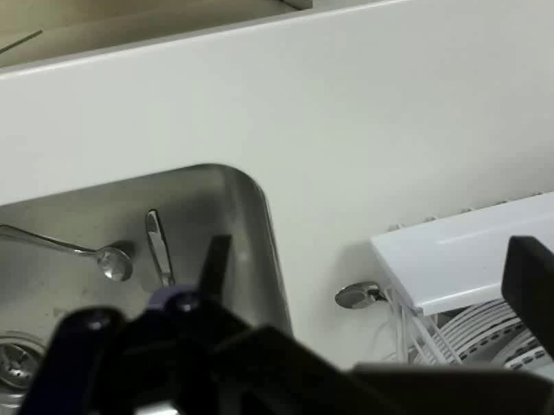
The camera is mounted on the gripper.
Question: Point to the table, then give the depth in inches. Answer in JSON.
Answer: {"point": [325, 114], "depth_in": 18.3}

